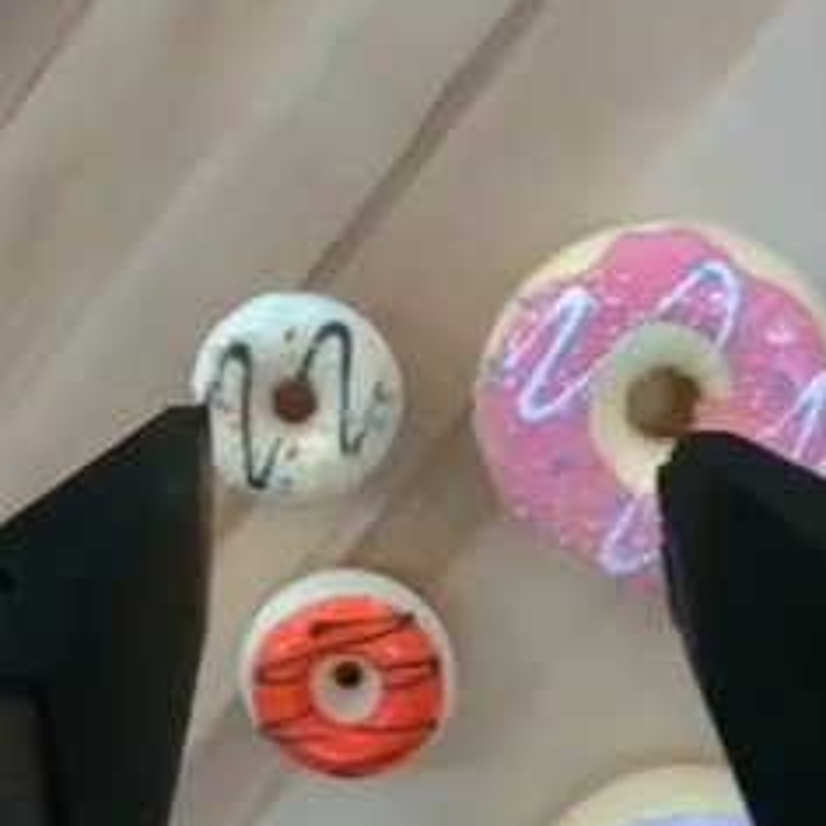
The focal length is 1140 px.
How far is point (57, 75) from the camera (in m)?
0.273
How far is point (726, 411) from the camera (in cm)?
24.7
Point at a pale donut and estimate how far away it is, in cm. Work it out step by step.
Position in the image: (302, 446)
Endpoints: (197, 395), (400, 395)
Size in the image = 400 - 197 = 203 px
True size ≈ 4.6 cm
Depth = focal length · true size / size in the image = 1140 · 4.6 / 203 = 25.8 cm
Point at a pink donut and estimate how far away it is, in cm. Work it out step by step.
Position in the image: (666, 320)
Endpoints: (498, 489), (807, 291)
Size in the image = √((807 - 498)² + (489 - 291)²) = 367 px
True size ≈ 7.9 cm
Depth = focal length · true size / size in the image = 1140 · 7.9 / 367 = 24.5 cm
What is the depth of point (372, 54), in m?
0.267
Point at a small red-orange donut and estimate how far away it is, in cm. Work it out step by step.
Position in the image: (348, 652)
Endpoints: (243, 673), (453, 673)
Size in the image = 453 - 243 = 210 px
True size ≈ 4.9 cm
Depth = focal length · true size / size in the image = 1140 · 4.9 / 210 = 26.6 cm
